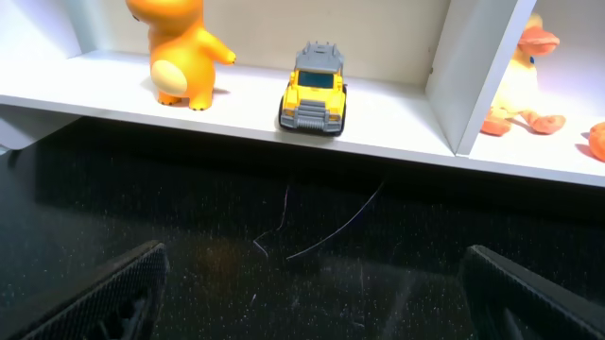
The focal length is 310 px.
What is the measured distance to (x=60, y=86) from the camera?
36.9cm

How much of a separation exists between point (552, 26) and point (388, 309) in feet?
1.179

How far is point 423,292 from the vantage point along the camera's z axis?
0.269 m

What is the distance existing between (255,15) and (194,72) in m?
0.174

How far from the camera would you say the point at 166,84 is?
312 millimetres

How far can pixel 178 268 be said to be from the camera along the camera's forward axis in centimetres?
27.6

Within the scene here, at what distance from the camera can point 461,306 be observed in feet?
0.853

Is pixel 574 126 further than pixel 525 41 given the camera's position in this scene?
Yes

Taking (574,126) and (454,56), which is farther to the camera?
(574,126)

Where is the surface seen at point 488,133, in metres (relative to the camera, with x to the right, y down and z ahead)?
(0.208, -0.040, 0.328)

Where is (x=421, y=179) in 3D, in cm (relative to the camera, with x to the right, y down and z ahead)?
(16.8, 1.2, 41.0)

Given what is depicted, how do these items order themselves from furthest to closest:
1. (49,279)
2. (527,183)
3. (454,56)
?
(527,183), (454,56), (49,279)

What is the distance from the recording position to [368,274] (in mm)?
282

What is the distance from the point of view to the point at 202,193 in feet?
1.192

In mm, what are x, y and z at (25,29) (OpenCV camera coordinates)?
(-353, -185, 398)

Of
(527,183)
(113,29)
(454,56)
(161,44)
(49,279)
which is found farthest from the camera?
(113,29)

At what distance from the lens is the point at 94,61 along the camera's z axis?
0.448 metres

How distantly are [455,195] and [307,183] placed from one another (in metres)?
0.188

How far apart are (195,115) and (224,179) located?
0.096m

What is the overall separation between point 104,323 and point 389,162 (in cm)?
40.9

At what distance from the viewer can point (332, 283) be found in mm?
272

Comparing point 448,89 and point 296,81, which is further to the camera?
point 448,89

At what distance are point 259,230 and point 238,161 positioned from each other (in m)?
0.132
